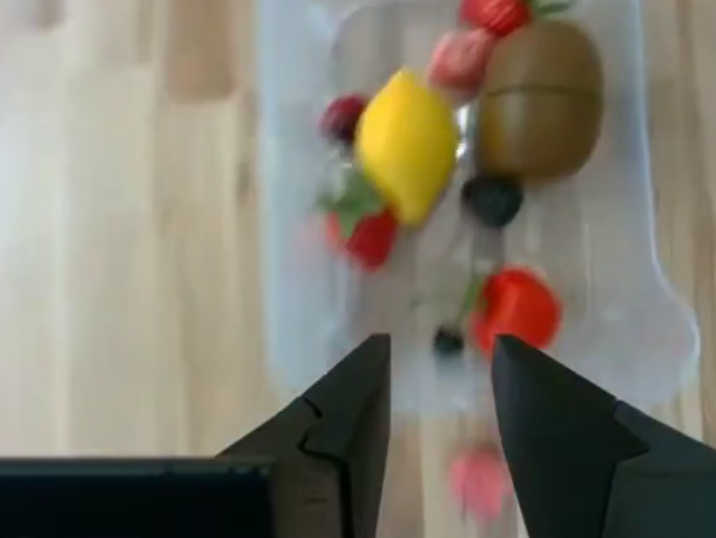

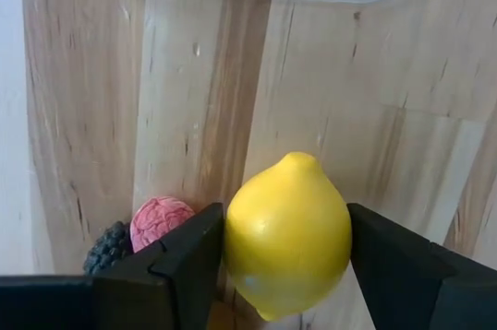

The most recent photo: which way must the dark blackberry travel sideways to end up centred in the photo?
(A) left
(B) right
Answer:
(B) right
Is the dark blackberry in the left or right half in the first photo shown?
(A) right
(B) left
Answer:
(A) right
